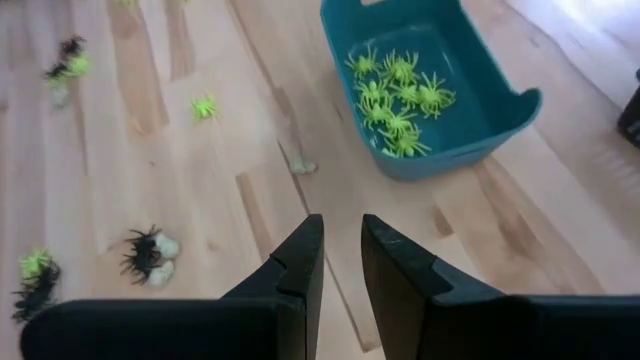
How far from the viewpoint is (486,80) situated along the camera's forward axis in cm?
22.4

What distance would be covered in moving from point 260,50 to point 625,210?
305mm

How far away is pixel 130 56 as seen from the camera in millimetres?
345

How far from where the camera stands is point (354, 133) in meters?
0.258

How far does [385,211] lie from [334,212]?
37 millimetres

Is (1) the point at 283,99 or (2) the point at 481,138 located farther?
(1) the point at 283,99

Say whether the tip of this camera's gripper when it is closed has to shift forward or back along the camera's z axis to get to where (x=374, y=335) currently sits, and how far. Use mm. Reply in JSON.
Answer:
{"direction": "forward", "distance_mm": 95}

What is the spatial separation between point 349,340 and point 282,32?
27.2cm

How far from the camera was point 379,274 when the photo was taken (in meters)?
0.086

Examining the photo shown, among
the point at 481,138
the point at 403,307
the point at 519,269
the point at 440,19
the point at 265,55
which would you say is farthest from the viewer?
the point at 265,55

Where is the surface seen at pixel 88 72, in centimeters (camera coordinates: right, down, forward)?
(-24.9, -11.3, 35.0)

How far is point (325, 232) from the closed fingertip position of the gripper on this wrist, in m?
0.127

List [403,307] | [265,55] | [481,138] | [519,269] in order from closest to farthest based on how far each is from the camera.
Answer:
[403,307] < [519,269] < [481,138] < [265,55]

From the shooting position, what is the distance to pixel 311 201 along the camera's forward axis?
9.65 inches

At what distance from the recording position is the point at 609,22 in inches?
9.81

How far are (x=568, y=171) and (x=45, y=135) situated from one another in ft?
1.513

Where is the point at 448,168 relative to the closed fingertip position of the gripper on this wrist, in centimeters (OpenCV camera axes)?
(7.6, -2.4, 10.7)

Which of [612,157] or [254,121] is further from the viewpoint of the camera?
[254,121]

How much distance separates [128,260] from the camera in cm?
25.7

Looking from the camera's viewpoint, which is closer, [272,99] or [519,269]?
[519,269]

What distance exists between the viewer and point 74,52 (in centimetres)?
36.5

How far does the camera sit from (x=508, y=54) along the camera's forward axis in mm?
257

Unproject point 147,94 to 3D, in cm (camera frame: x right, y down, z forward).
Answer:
(-16.9, -8.2, 32.0)

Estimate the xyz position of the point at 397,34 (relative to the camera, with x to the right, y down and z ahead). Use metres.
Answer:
(0.068, -0.121, 0.276)

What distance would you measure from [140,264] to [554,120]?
1.067 ft

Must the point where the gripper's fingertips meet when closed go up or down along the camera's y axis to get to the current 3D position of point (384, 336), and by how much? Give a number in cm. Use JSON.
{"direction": "down", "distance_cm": 2.3}

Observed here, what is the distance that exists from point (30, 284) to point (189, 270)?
0.141 m
